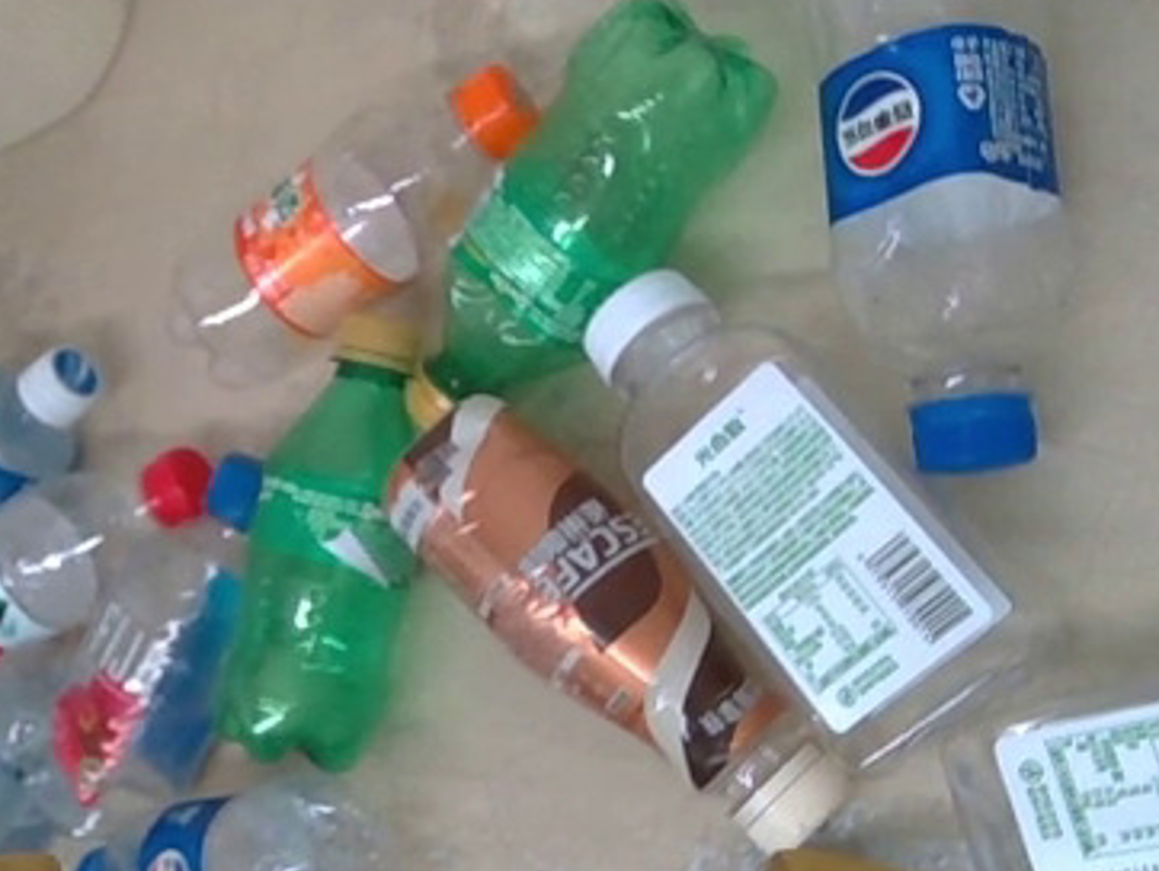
Operator: Suppose the green bottle at column 664, row 104 is pushed on its left side, camera view. Does it slide toward the green-print bottle at column 331, row 568?
a. yes
b. no
Robot: b
Operator: Which direction would be a mistaken instruction for sliding from the green-print bottle at column 331, row 568 over to the green bottle at column 664, row 104 in this image, left or right?
a. left
b. right
Robot: a
Operator: If the gripper ignored the item closer to the image's top edge, which of the brown-label bottle at column 536, row 545 or the green bottle at column 664, row 104 would it pick?
a. the green bottle
b. the brown-label bottle
Robot: b
